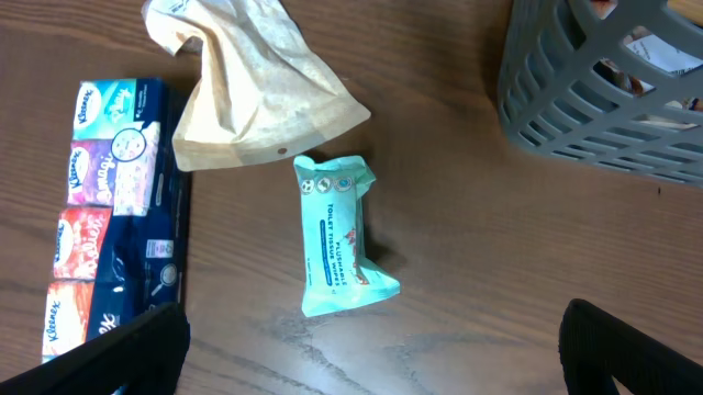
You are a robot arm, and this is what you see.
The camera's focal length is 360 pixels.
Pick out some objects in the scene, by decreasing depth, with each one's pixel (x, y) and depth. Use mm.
crumpled beige paper bag: [260, 96], 291 mm
toilet tissue wipes packet: [339, 277], 260 mm
gray plastic basket: [551, 102], 193 mm

